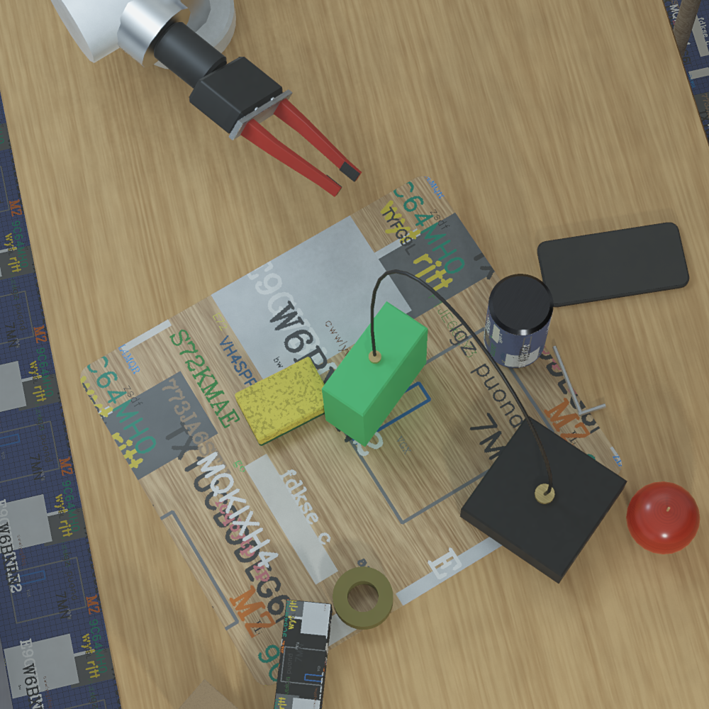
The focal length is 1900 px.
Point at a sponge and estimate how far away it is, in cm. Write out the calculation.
Location: (282, 401)
Endpoints: (246, 420), (323, 381)
Span in pixels = √((323 - 246)² + (420 - 381)²) = 86 px
Real span ≈ 9.0 cm
Distance = focal length × real span / span in pixels = 1900 × 9.0 / 86 = 198.8 cm
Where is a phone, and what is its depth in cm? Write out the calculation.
Location: (613, 264)
Endpoints: (542, 275), (683, 253)
Span in pixels = √((683 - 542)² + (275 - 253)²) = 143 px
Real span ≈ 15.6 cm
Distance = focal length × real span / span in pixels = 1900 × 15.6 / 143 = 207.3 cm
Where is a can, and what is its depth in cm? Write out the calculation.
Location: (517, 320)
Endpoints: (486, 315), (549, 326)
Span in pixels = √((549 - 486)² + (326 - 315)²) = 64 px
Real span ≈ 6.4 cm
Distance = focal length × real span / span in pixels = 1900 × 6.4 / 64 = 190.0 cm
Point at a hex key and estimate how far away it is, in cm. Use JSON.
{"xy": [571, 389], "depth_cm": 201.5}
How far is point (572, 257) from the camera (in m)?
2.056
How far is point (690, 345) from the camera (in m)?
2.032
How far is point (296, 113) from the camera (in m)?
1.881
